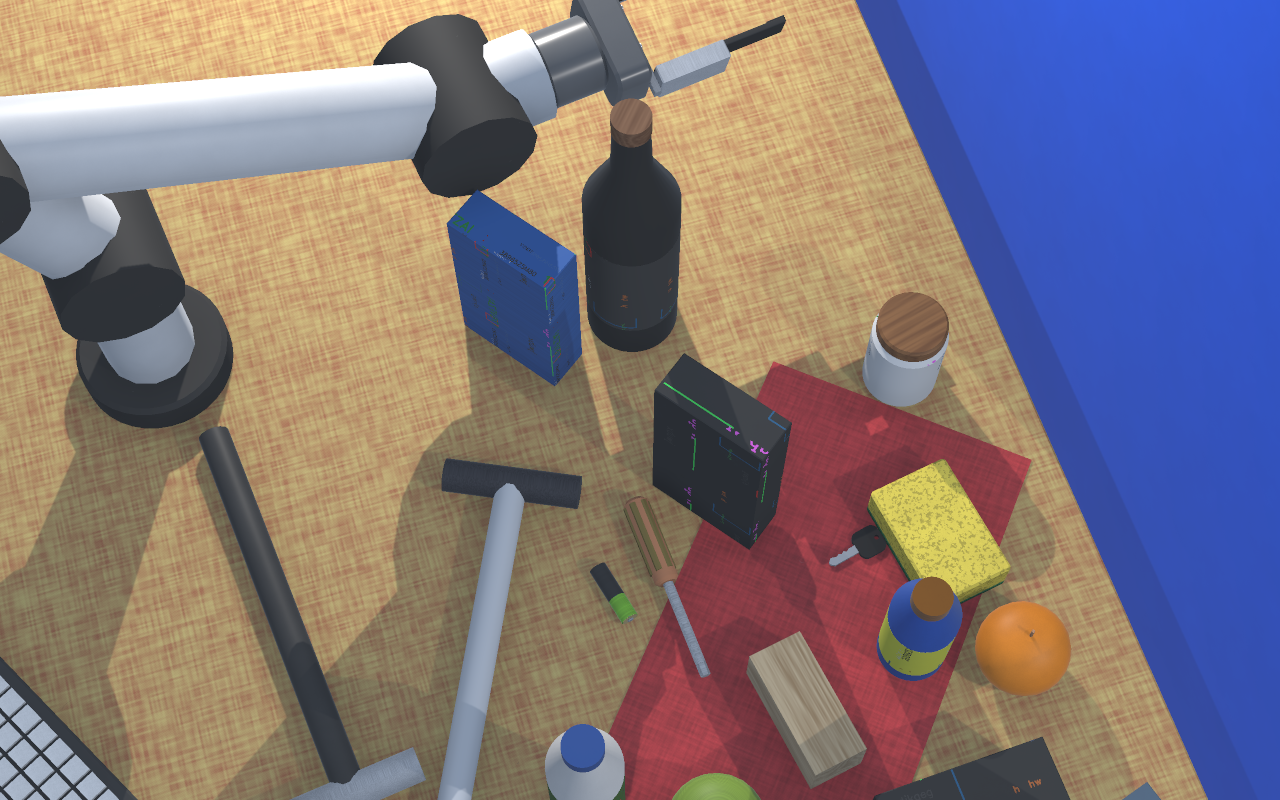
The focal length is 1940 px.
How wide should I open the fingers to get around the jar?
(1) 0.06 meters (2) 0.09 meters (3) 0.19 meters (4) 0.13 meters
(1)
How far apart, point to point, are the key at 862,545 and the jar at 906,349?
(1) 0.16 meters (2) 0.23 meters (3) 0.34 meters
(1)
